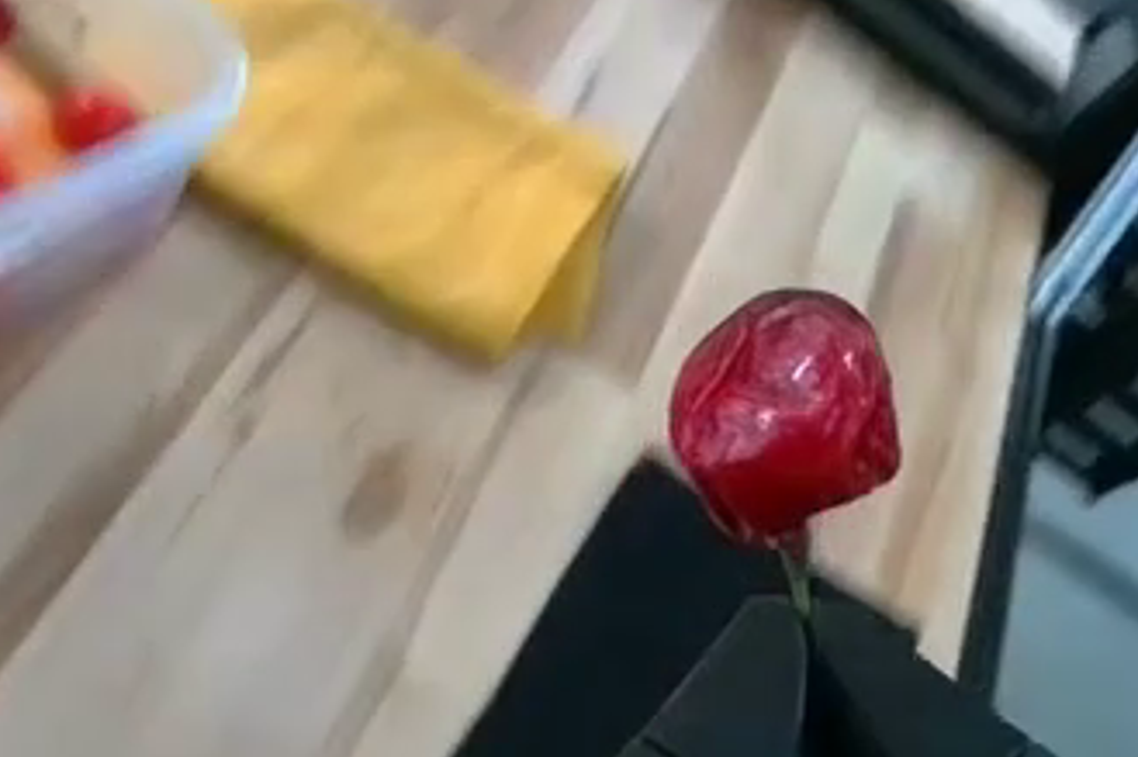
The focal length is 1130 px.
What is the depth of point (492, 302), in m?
0.430
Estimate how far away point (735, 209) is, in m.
0.545
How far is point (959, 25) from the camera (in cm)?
68.6
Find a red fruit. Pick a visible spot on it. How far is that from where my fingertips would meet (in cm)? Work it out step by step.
Where the fingertips would meet: at (819, 659), depth ≈ 11.0 cm
Red fruit: at (783, 395), depth ≈ 10.1 cm
Ahead = object depth − fingertip depth = 10.1 − 11.0 = -0.9 cm
Right of the fingertips ≈ -0.4 cm
Down from the fingertips ≈ -2.5 cm
Straight-line distance = √(ahead² + right² + down²) = √((-0.9)² + (-0.4)² + (-2.5)²) = 2.7 cm
